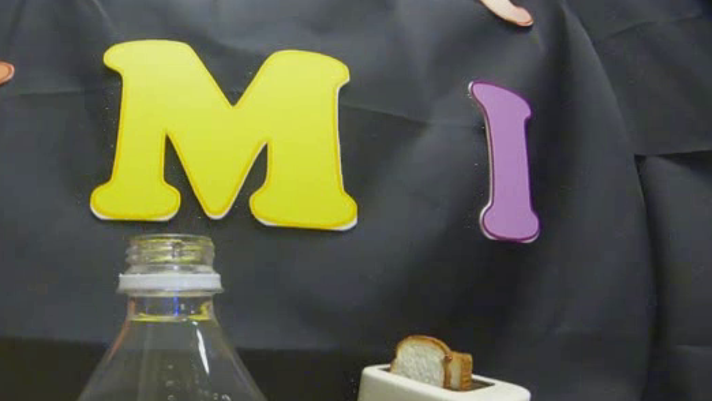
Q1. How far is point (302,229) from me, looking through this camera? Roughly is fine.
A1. Roughly 49 centimetres.

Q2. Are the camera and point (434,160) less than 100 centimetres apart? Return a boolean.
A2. True

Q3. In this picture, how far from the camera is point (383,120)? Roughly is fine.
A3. Roughly 60 centimetres.

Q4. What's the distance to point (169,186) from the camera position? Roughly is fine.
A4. Roughly 44 centimetres.

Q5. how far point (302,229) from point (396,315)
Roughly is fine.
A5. Roughly 17 centimetres.

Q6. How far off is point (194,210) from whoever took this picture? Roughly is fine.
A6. Roughly 44 centimetres.

